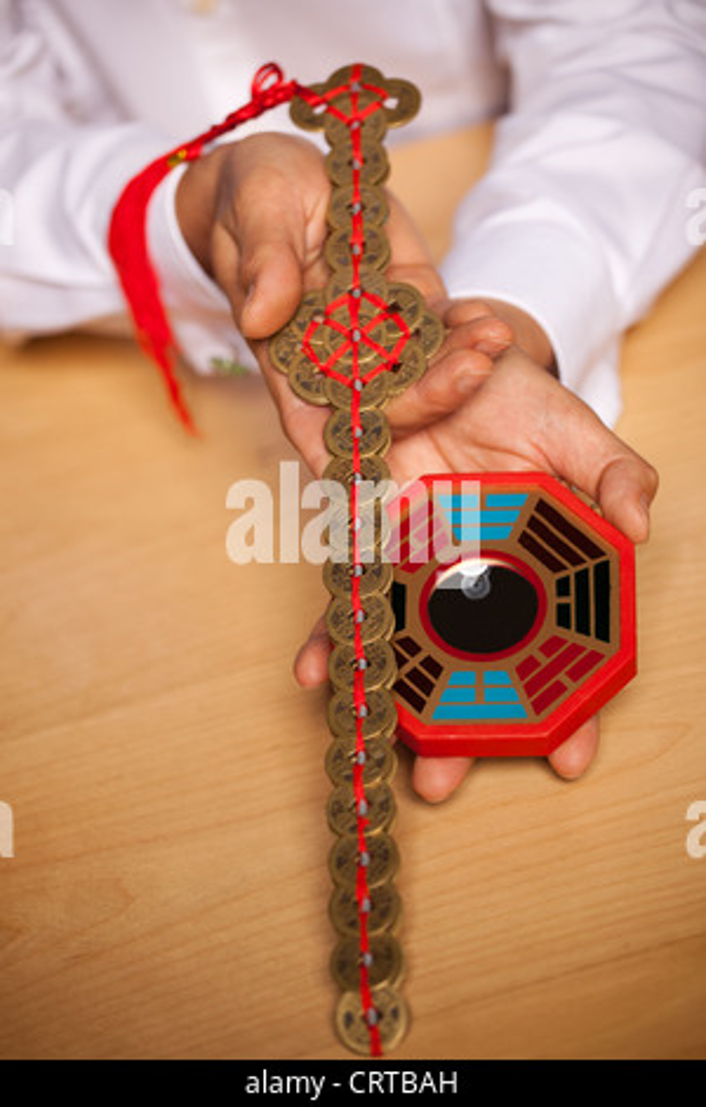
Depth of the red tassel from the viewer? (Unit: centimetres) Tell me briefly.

Estimated at 72.3cm.

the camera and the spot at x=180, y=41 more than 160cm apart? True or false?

False.

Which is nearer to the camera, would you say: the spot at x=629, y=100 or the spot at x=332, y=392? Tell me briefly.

The spot at x=332, y=392 sits closer.

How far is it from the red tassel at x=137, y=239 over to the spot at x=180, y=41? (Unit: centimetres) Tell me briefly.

About 13.8cm apart.

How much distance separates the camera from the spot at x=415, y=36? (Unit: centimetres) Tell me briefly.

About 80.6cm from the camera.

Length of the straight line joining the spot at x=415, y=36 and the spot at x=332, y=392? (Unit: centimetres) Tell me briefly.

My estimate is 27.1cm.

